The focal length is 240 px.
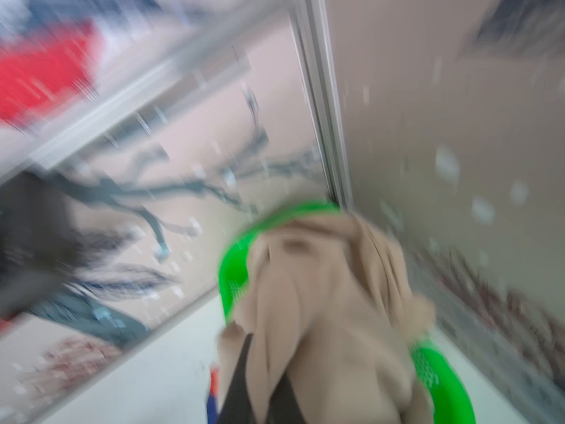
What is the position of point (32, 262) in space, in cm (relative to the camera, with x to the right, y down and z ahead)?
(-23.6, 4.5, 20.3)

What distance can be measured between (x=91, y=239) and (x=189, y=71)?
319mm

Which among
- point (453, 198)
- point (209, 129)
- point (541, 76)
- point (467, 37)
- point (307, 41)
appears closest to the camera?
point (541, 76)

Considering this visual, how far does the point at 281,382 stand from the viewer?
69mm

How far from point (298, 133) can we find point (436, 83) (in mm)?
258

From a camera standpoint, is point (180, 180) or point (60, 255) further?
point (180, 180)

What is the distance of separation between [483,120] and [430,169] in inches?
3.76

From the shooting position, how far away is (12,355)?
0.431m

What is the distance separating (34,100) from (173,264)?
1.153 ft

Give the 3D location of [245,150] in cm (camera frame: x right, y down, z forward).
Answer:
(-7.1, -10.8, 43.9)

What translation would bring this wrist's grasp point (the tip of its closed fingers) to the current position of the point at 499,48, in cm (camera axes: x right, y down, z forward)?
(16.8, -16.2, 9.4)

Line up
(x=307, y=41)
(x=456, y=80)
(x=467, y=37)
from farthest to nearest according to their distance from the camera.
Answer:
(x=307, y=41) > (x=456, y=80) > (x=467, y=37)

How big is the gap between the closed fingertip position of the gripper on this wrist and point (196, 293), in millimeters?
551

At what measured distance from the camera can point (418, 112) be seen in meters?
0.284

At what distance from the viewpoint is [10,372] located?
449 mm

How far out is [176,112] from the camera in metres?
0.343

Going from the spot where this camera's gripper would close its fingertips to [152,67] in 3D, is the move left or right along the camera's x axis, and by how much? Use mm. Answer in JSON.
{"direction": "left", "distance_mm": 161}

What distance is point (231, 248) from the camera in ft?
1.601

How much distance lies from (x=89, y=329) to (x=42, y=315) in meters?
0.100

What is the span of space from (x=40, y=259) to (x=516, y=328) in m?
0.592

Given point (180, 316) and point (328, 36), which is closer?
point (328, 36)

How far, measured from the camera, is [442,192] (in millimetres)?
327

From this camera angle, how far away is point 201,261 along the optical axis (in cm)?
54.8

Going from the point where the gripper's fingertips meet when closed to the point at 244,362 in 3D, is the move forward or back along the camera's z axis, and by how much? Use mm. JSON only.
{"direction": "back", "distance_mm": 19}

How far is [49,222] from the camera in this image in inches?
9.29

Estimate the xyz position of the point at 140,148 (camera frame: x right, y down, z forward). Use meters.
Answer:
(-0.222, -0.092, 0.347)
